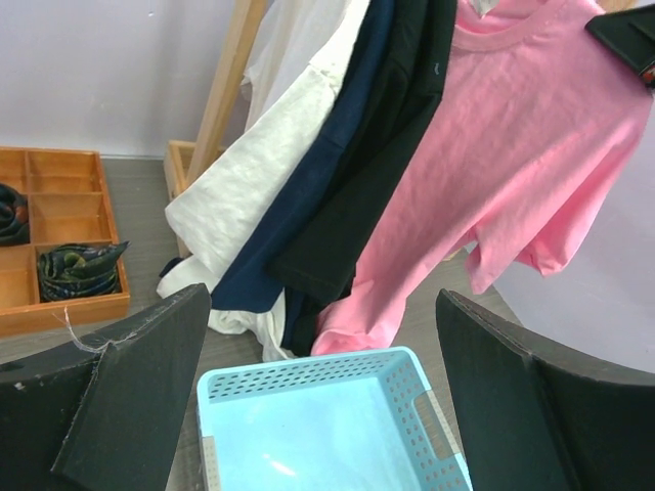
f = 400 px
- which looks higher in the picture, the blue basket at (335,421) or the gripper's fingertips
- the gripper's fingertips
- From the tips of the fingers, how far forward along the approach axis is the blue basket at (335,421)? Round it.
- 8 centimetres
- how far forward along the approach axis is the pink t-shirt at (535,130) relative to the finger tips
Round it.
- 26 centimetres
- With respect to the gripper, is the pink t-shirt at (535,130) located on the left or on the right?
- right
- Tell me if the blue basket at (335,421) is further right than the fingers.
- yes
